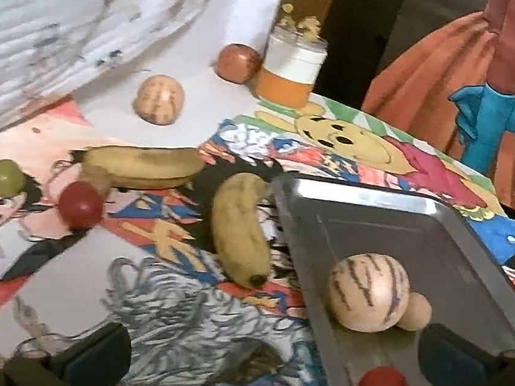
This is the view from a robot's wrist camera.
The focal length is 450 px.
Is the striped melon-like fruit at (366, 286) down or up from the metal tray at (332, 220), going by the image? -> down
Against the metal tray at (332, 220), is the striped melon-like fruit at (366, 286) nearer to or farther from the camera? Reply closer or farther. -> closer
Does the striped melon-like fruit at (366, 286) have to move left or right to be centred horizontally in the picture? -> left
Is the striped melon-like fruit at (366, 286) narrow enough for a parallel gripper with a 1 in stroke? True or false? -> false
